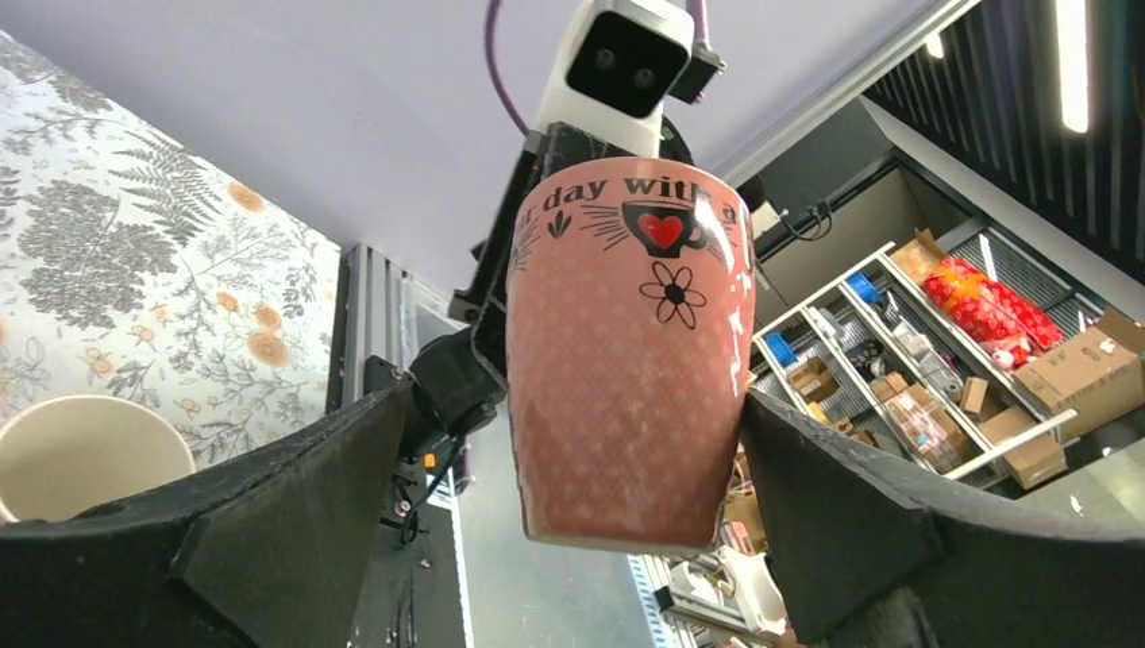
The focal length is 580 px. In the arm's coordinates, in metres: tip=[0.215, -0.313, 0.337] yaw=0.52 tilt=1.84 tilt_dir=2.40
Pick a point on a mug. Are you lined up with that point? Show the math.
Mug: at (629, 253)
Spot straight below the gripper: (566, 403)
Error right in the image ≈ -0.022 m, ignoring height (the point only appears right of the landing spot because of the viewpoint)
Error up in the image ≈ -0.009 m, ignoring height (the point only appears above the landing spot because of the viewpoint)
Image right, in the arm's axes = (cos(yaw), sin(yaw)) = (cos(0.52), sin(0.52)) = (0.868, 0.497)
Image up, in the arm's axes = (-sin(yaw), cos(yaw)) = (-0.497, 0.868)
Move = error right × image right + error up × image up = -0.022 × (0.868, 0.497) + (-0.009) × (-0.497, 0.868) = (-0.015, -0.019) m
Target = tip + move = (0.215, -0.313) + (-0.015, -0.019) = (0.200, -0.332) m
Distance to move = √((-0.015)² + (-0.019)²) = 0.024 m
Lined up (within 0.02 m)? 0.024 ≥ 0.02, so no
